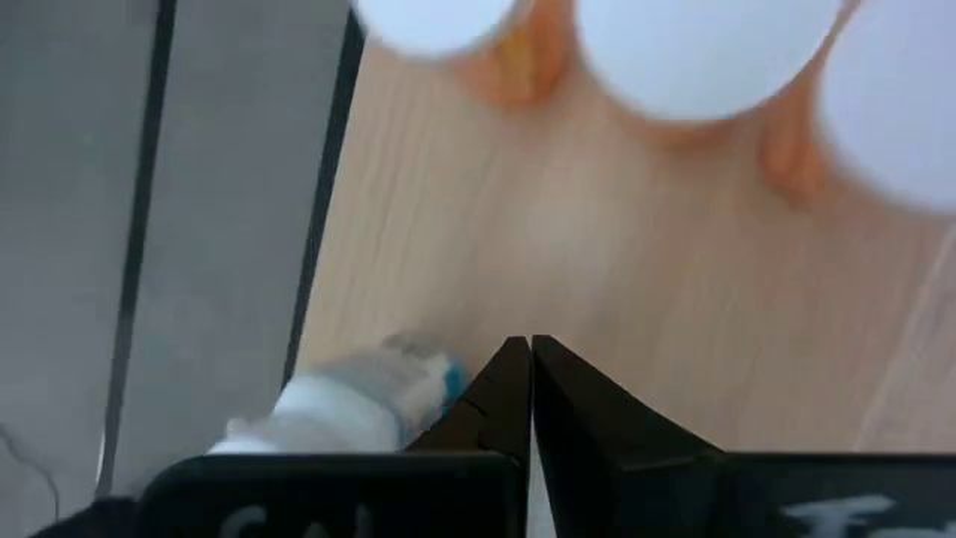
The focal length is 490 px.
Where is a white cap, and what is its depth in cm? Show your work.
Location: (692, 59)
Opposite edges: (586, 61), (810, 61)
Apparent size = 810 - 586 = 224 px
Real size ≈ 3.8 cm
Depth = focal length * real size / apparent size = 490 * 3.8 / 224 = 8.3 cm
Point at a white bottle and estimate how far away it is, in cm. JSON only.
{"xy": [356, 405], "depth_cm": 12.7}
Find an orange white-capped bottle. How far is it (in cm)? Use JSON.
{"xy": [513, 59], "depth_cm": 14.1}
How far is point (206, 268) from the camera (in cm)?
142.6
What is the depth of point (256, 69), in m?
1.316
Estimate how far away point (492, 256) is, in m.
0.173
